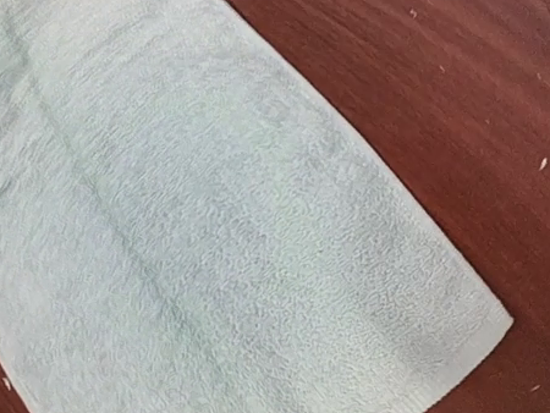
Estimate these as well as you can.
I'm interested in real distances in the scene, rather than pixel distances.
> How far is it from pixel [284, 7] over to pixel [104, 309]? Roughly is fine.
I get 200 millimeters.
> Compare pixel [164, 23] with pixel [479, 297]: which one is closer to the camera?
Pixel [479, 297], I think.
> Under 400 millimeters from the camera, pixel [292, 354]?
yep
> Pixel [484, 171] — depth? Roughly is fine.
Somewhere near 188 millimeters.
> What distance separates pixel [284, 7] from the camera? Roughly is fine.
About 223 millimeters from the camera.
